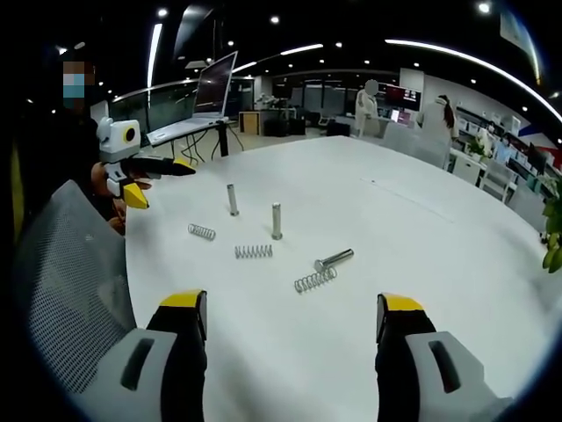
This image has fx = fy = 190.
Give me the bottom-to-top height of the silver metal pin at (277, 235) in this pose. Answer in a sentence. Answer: I'd say 56 mm.
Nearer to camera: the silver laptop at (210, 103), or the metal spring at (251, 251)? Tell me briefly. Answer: The metal spring, I think.
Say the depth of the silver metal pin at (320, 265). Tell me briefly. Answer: Close to 228 mm.
